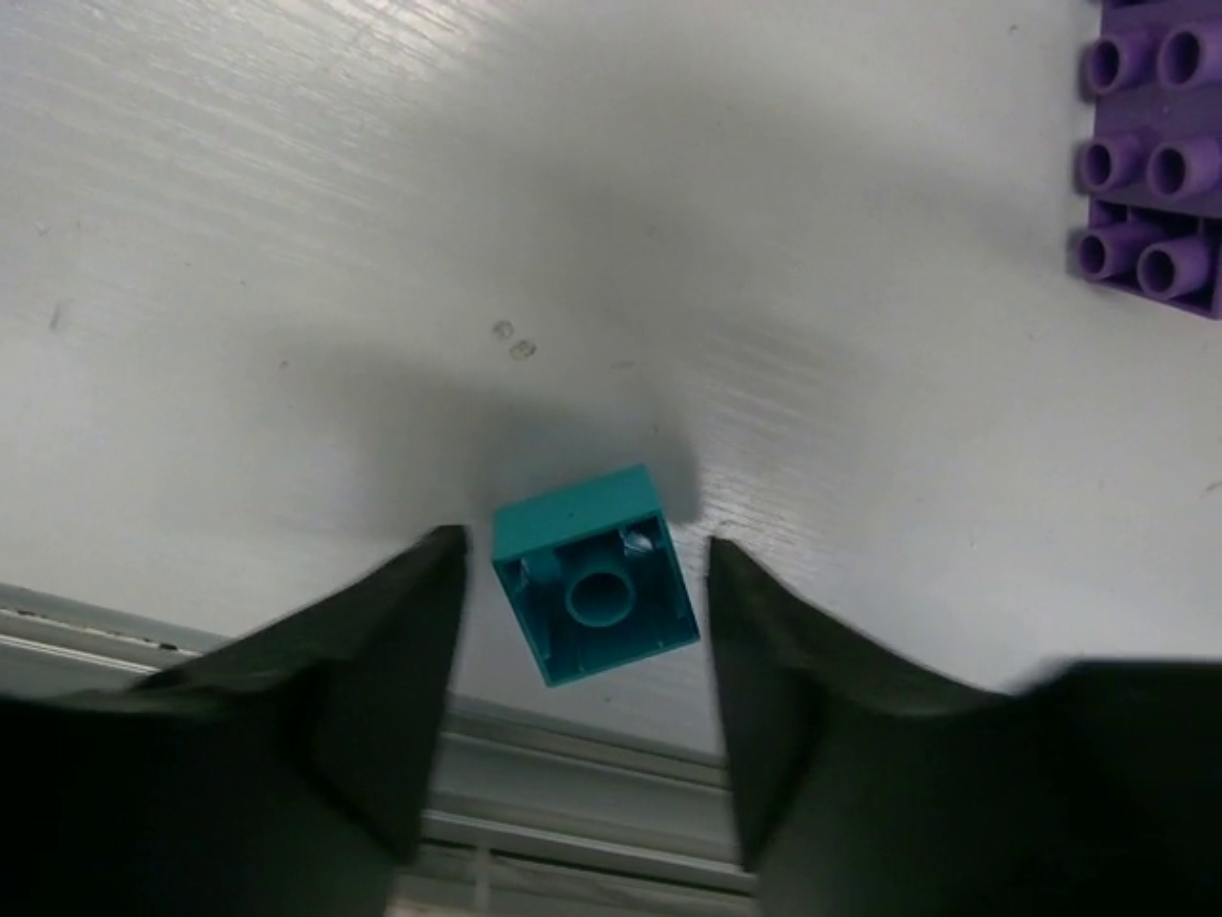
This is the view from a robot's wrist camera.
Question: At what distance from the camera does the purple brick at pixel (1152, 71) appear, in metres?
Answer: About 0.119 metres

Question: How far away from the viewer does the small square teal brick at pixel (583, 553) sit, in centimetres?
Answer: About 13.9 centimetres

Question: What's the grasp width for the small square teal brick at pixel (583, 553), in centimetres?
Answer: About 3.1 centimetres

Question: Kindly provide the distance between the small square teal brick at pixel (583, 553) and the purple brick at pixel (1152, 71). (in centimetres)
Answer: About 12.3 centimetres

